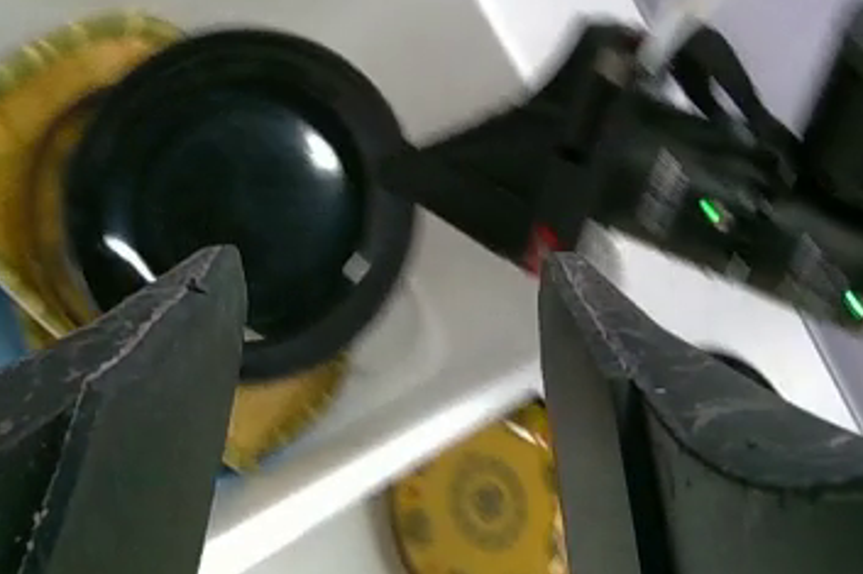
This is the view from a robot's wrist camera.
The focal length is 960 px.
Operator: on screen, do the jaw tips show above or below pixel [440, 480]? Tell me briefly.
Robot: In the picture, the jaw tips are above pixel [440, 480].
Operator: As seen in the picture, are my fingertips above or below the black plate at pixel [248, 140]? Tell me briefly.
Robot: In the picture, the fingertips are below the black plate at pixel [248, 140].
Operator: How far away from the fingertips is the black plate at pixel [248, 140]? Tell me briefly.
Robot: My estimate: 0.271 meters.
